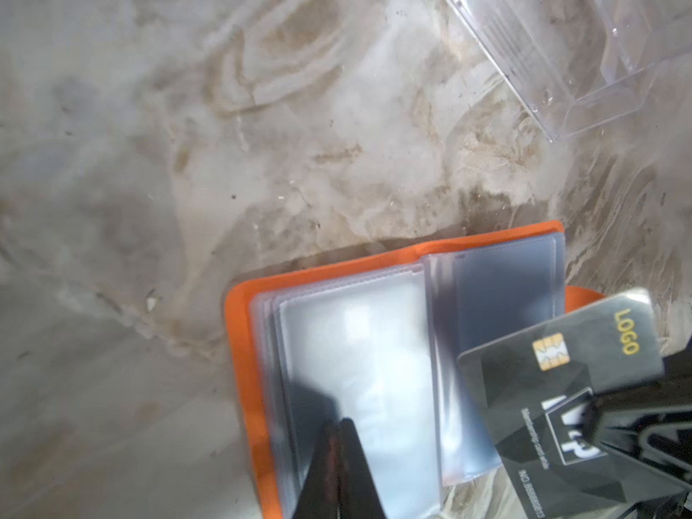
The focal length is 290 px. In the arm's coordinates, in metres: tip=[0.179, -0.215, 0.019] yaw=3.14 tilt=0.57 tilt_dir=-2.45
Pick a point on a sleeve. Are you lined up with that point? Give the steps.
Sleeve: pixel (354, 359)
Spot straight below the gripper: (318, 418)
Error right in the picture ~ 0.008 m
Error up in the picture ~ 0.023 m
Picture right, in the arm's axes = (cos(yaw), sin(yaw)) = (cos(3.14), sin(3.14)) = (-1.000, 0.002)
Picture up, in the arm's axes = (-sin(yaw), cos(yaw)) = (-0.002, -1.000)
Move = error right * picture right + error up * picture up = 0.008 * (-1.000, 0.002) + 0.023 * (-0.002, -1.000) = (-0.008, -0.023) m
Target = tip + move = (0.179, -0.215) + (-0.008, -0.023) = (0.171, -0.238) m
Distance to move = sqrt((-0.008)**2 + (-0.023)**2) = 0.024 m
Lined up (within 0.02 m)? 0.024 >= 0.02, so no
